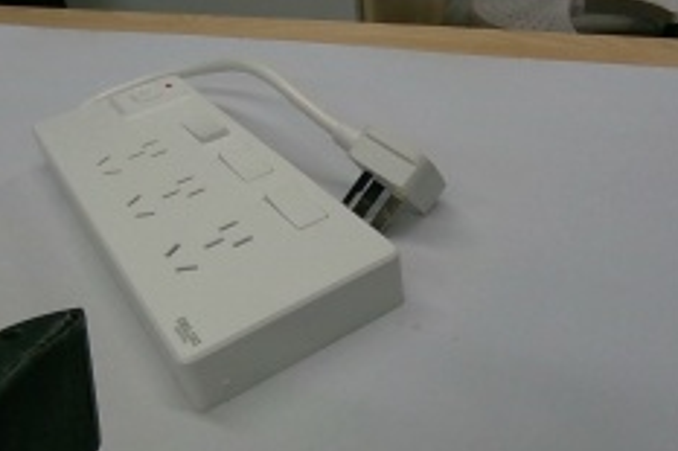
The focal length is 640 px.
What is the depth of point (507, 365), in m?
0.211
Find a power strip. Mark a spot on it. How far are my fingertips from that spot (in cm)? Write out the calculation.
Where the fingertips would meet: at (383, 324), depth ≈ 11.2 cm
Power strip: at (202, 231), depth ≈ 24.5 cm
Forward = object depth - fingertip depth = 24.5 - 11.2 = 13.3 cm
Right of the fingertips ≈ -6.0 cm
Down from the fingertips ≈ -2.8 cm
Distance = √(forward² + right² + down²) = √(13.3² + (-6.0)² + (-2.8)²) = 14.9 cm
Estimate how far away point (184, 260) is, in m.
0.233
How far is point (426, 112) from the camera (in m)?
0.350
